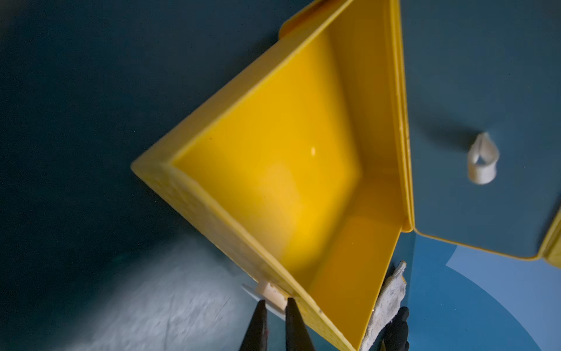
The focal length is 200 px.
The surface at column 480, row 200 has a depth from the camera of 134 millimetres.
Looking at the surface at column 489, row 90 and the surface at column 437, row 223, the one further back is the surface at column 437, row 223.
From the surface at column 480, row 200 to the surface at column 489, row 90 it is 74 millimetres.
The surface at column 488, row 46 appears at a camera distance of 86 millimetres.
